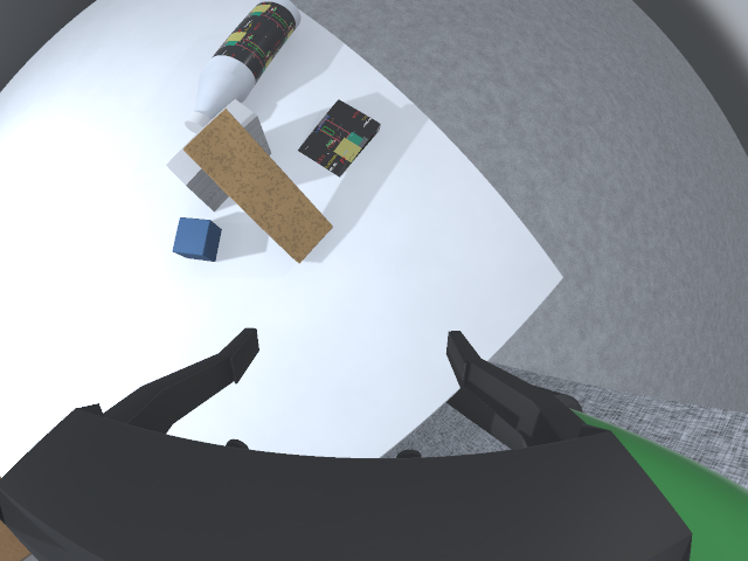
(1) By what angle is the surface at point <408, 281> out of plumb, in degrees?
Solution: approx. 90°
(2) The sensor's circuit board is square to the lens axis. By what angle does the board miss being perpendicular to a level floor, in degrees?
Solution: approx. 81°
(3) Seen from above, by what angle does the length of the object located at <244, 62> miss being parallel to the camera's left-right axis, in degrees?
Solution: approx. 71°
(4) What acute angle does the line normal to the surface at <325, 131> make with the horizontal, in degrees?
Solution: approx. 79°
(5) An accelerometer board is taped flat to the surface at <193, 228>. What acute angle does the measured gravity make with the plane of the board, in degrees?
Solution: approx. 90°
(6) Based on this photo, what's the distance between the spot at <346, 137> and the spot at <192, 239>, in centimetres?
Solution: approx. 19 cm
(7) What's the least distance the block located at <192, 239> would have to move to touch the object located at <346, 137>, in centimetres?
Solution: approx. 12 cm
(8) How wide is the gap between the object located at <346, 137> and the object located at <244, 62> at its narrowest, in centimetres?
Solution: approx. 9 cm
